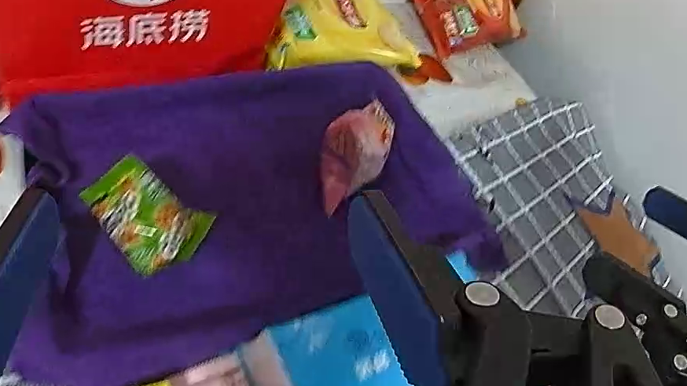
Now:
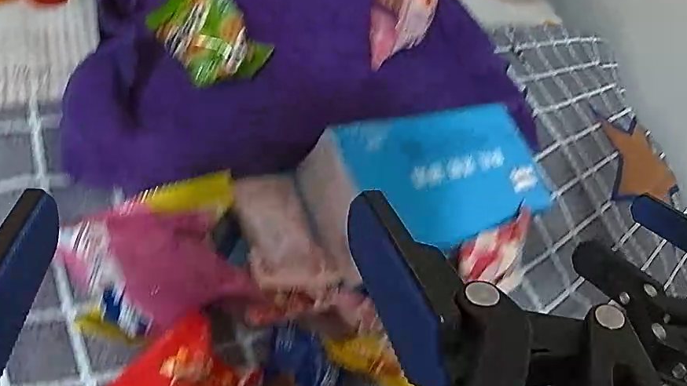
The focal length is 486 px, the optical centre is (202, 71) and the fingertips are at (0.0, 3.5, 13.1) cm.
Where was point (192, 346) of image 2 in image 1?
out of view
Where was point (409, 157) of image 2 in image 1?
[355, 347]
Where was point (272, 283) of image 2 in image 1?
out of view
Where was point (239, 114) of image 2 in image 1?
[181, 298]
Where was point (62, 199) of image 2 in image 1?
out of view
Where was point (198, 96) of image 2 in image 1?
[138, 283]
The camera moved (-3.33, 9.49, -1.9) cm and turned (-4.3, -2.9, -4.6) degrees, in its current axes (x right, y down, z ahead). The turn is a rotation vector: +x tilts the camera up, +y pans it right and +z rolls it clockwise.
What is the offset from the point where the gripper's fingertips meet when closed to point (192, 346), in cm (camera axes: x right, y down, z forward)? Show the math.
Match in image 1: out of view, so can't triangulate
Depth ≈ 18.2 cm
Right of the camera ≈ -0.4 cm
Down from the camera ≈ 11.7 cm
From the fingertips = (right, down, depth) - fingertips = (-0.4, 11.7, 18.2) - (0.0, 3.5, 13.1) = (-0.4, 8.2, 5.1) cm
If I closed now, would that point be between the fingertips? no
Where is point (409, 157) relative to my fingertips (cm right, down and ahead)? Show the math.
Match in image 1: (355, 347)
Lens distortion: too large to triangulate
Depth ≈ 25.4 cm
Right of the camera ≈ 11.7 cm
Down from the camera ≈ 4.9 cm
From the fingertips = (right, down, depth) - fingertips = (11.7, 4.9, 25.4) - (0.0, 3.5, 13.1) = (11.7, 1.4, 12.3) cm
If I closed now, would that point be between the fingertips? no
